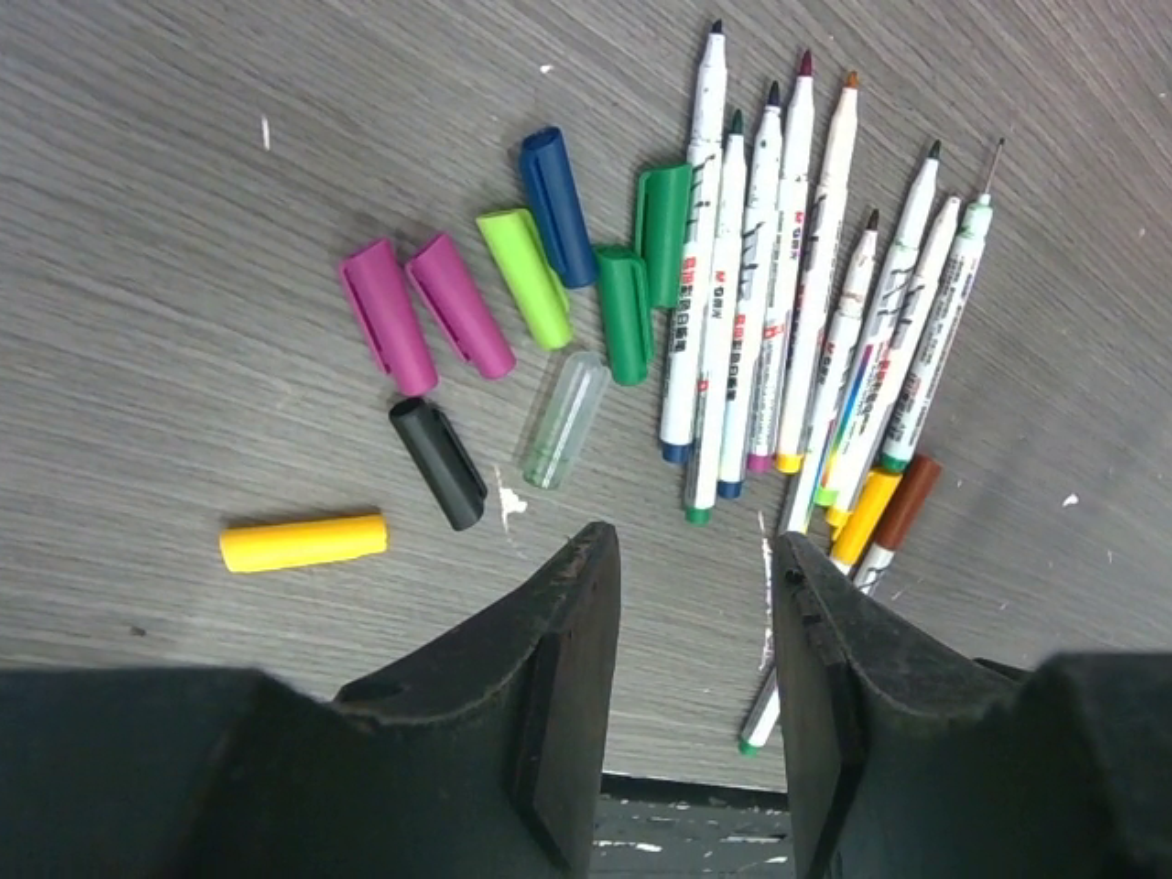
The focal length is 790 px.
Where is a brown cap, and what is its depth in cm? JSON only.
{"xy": [923, 471], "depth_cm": 32.0}
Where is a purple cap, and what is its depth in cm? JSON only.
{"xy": [438, 270], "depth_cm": 20.2}
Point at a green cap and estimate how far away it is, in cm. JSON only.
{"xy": [508, 229], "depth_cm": 20.6}
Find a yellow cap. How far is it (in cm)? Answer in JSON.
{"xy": [266, 548], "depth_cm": 21.3}
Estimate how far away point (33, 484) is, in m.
0.191
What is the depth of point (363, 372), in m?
0.215
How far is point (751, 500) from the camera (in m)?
0.297
